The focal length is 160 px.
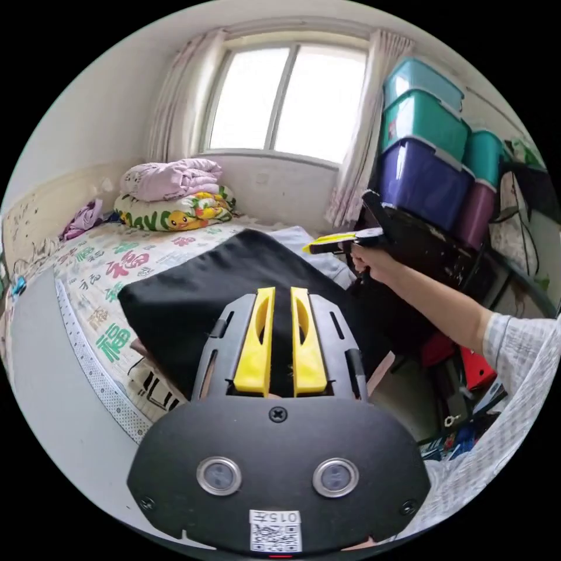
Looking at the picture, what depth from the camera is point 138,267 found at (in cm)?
52.1

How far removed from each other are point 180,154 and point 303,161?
1.209 metres

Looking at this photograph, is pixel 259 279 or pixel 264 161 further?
pixel 264 161

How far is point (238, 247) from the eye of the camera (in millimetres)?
315

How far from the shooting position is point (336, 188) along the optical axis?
104.5 cm

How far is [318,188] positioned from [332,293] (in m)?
1.175

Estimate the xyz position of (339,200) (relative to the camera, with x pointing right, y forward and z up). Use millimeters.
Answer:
(382, 1004, 584)

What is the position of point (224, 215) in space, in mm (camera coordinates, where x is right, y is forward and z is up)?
(-474, 1183, 552)

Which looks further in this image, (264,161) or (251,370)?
(264,161)

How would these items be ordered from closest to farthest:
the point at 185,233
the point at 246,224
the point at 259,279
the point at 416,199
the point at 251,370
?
the point at 251,370
the point at 259,279
the point at 416,199
the point at 185,233
the point at 246,224

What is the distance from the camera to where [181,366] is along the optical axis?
16.1 centimetres

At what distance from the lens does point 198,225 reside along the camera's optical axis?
985 millimetres

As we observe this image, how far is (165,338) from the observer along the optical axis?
17.5 cm

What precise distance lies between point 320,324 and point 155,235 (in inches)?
45.07

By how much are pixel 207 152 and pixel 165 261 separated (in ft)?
4.761

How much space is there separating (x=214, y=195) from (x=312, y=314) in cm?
130.3

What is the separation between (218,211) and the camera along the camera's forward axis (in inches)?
43.36

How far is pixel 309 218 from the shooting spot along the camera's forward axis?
1281 millimetres

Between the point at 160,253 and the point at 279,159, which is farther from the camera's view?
the point at 279,159

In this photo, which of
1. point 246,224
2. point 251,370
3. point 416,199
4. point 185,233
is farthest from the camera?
point 246,224

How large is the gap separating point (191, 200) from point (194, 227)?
0.180 meters

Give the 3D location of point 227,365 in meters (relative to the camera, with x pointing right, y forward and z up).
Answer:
(-0.026, 0.066, -0.036)

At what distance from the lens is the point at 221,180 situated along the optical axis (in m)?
1.296
